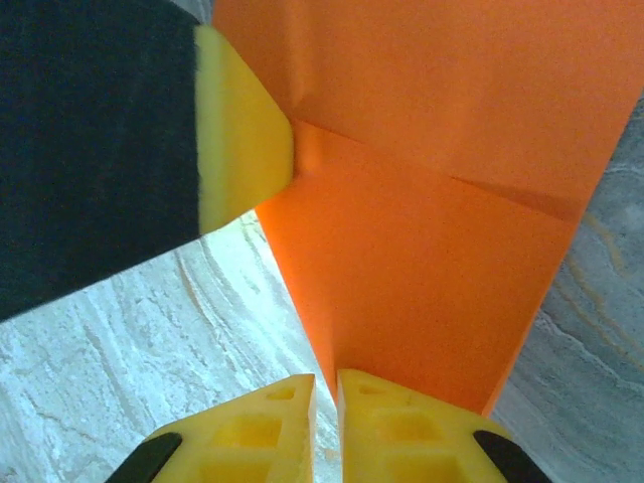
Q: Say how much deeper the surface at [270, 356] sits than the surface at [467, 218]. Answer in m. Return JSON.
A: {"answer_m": 0.032}
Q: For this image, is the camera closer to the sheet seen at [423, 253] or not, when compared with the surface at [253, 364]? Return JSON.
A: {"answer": true}
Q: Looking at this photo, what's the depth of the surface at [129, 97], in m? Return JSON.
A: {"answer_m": 0.058}
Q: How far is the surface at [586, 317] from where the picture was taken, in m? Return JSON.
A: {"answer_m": 0.079}
